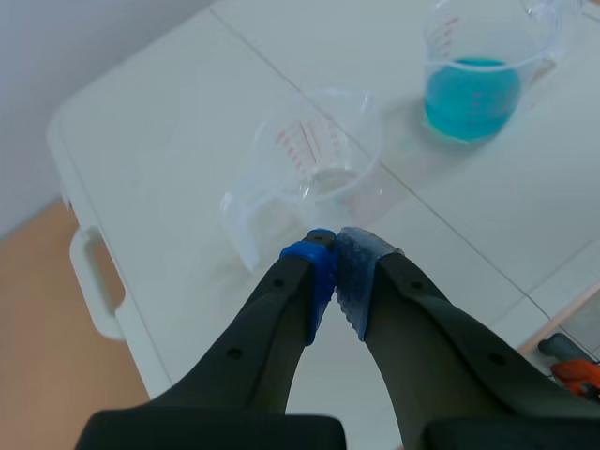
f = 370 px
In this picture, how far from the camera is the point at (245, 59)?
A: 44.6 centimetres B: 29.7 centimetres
A
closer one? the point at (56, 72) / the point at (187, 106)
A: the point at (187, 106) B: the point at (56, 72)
A
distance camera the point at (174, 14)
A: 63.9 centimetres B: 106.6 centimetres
A
